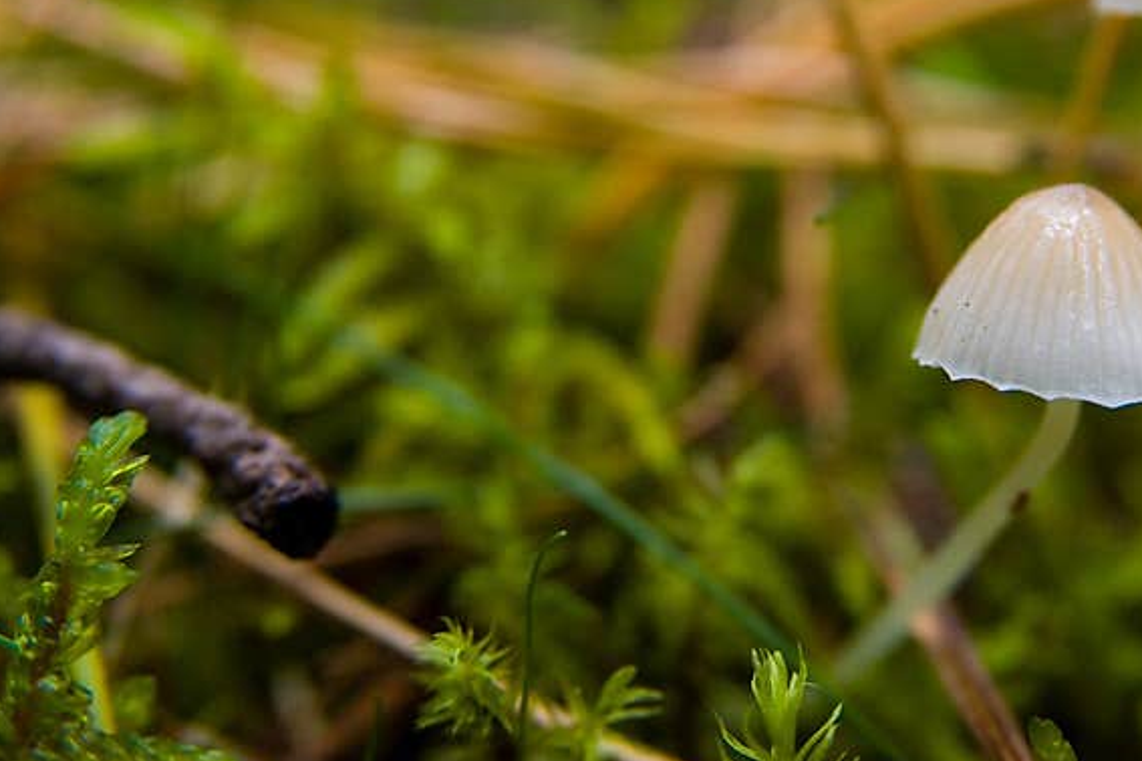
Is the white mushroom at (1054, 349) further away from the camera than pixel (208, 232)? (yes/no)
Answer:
No.
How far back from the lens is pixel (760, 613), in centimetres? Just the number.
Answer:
10.5
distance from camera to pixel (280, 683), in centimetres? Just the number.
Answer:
10.3
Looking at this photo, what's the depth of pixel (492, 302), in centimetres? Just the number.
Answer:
12.3
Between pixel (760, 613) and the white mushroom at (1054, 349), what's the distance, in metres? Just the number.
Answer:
0.029
